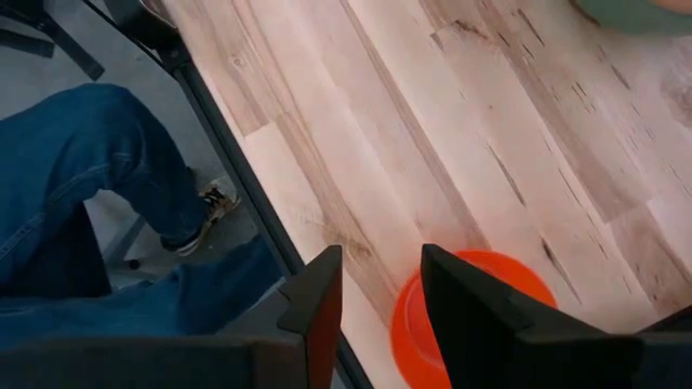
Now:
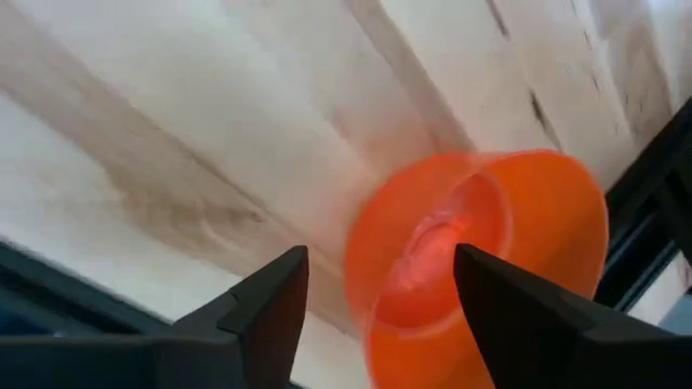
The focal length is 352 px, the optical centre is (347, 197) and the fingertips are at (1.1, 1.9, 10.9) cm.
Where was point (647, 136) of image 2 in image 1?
[669, 306]
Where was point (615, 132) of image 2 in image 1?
[628, 290]
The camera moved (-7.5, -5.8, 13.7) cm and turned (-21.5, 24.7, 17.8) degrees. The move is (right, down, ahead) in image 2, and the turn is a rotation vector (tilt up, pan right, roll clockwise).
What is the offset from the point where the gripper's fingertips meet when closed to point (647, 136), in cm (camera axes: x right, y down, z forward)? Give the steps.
Match in image 1: (669, 306)
Lens distortion: small
Without the rotation = (669, 306) rotated by (21.5, -24.7, -17.8) degrees = (456, 102)
Parallax in x = 456 − 647 = -191 px
Pixels from centre = 456 − 347 = 109 px
Depth = (focal length × move right − pixels from centre × move ahead) / parallax = (352 × (-7.5) − 109 × 13.7) / (-191) = (-2640 − 1493.3) / (-191) = -4133.3 / (-191) = 21.6 cm
Right of the camera ≈ 18.6 cm
Down from the camera ≈ -3.8 cm
From the fingertips = (right, down, depth) − fingertips = (18.6, -3.8, 21.6) − (1.1, 1.9, 10.9) = (17.5, -5.7, 10.7) cm
Between the fingers? no
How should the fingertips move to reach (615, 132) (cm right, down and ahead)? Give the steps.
Match in image 1: (628, 290)
Lens distortion: small
Without the rotation = (628, 290) rotated by (21.5, -24.7, -17.8) degrees = (430, 98)
Parallax in x = 430 − 615 = -185 px
Pixels from centre = 430 − 347 = 83 px
Depth = (focal length × move right − pixels from centre × move ahead) / parallax = (352 × (-7.5) − 83 × 13.7) / (-185) = (-2640 − 1137.1) / (-185) = -3777.1 / (-185) = 20.4 cm
Right of the camera ≈ 15.8 cm
Down from the camera ≈ -3.8 cm
From the fingertips = (right, down, depth) − fingertips = (15.8, -3.8, 20.4) − (1.1, 1.9, 10.9) = (14.7, -5.7, 9.5) cm
Between the fingers? no
